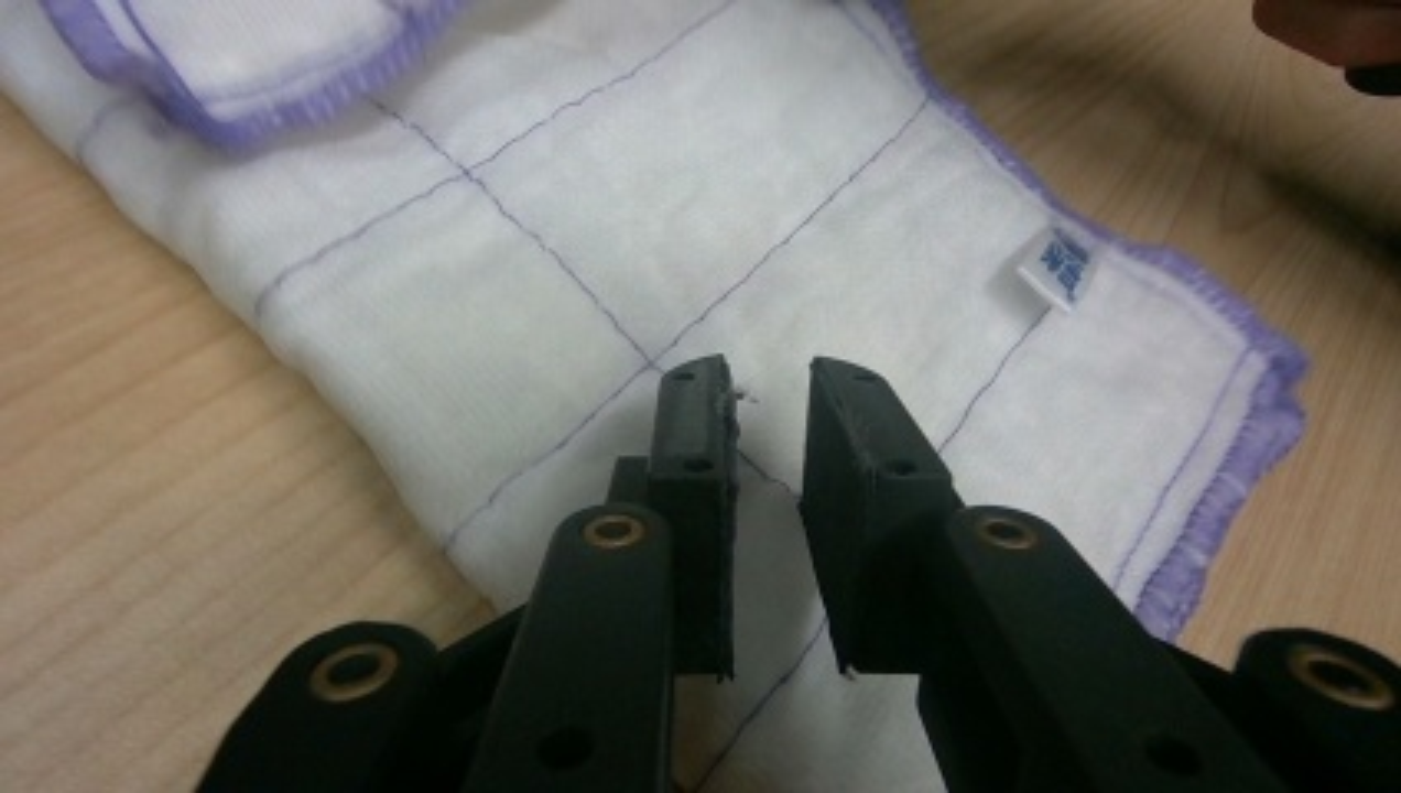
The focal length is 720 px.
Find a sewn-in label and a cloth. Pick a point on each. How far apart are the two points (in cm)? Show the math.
Sewn-in label: pixel (1052, 259), depth ≈ 15.8 cm
Cloth: pixel (659, 183), depth ≈ 14.6 cm
Gap across the image ≈ 8.7 cm
Depth gap = 15.8 - 14.6 = 1.2 cm
Total distance = √(gap across the image² + depth gap²) = √(8.7² + 1.2²) = 8.8 cm
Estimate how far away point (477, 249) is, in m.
0.13
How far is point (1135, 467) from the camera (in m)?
0.14
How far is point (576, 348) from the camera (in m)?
0.11
